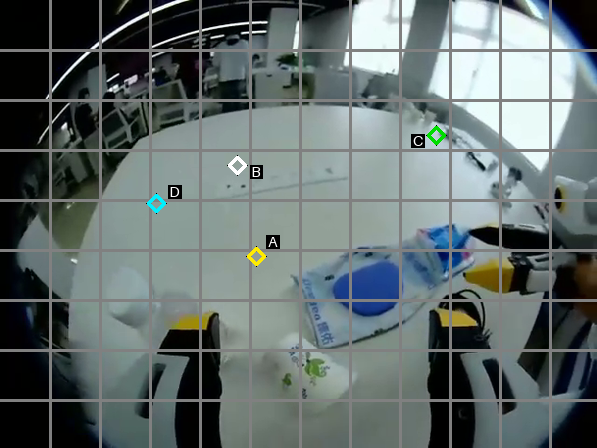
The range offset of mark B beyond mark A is 145 millimetres.
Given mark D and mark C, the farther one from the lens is mark C.
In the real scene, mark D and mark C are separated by 1225 millimetres, point to point.
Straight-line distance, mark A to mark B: 264 millimetres.
